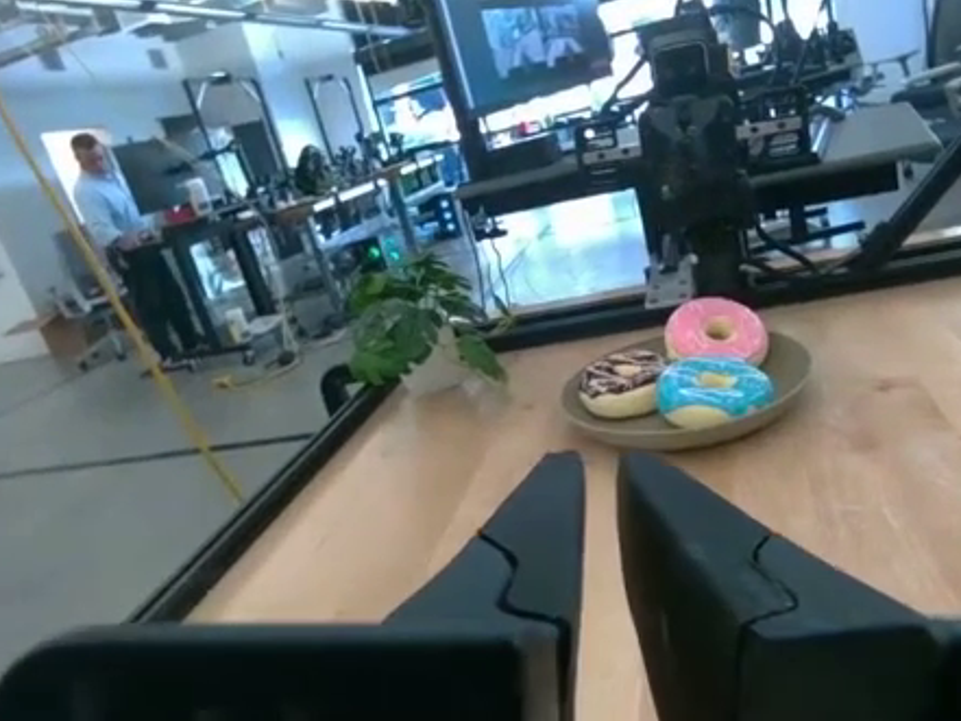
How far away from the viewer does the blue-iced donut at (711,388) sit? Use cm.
50.5
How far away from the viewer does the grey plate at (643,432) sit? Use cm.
49.1
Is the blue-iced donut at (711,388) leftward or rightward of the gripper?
right
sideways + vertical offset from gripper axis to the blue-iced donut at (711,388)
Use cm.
right 12.1, then down 14.8
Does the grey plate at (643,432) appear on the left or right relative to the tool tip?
right
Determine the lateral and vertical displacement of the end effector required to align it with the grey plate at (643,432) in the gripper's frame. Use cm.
right 7.0, then down 17.1
